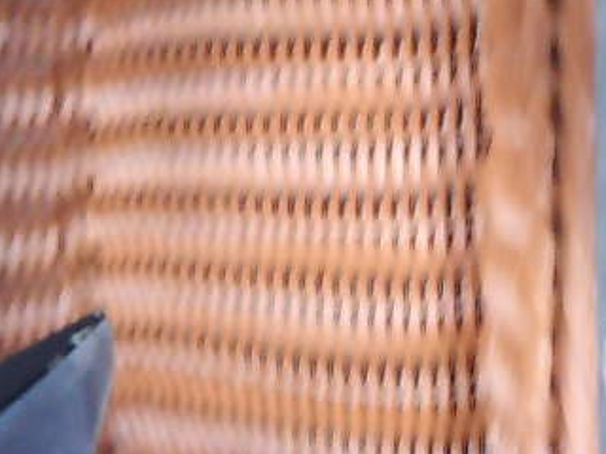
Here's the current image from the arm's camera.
Prompt: Is the basket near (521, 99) less than 12 centimeters from where the fingers end?
Response: Yes.

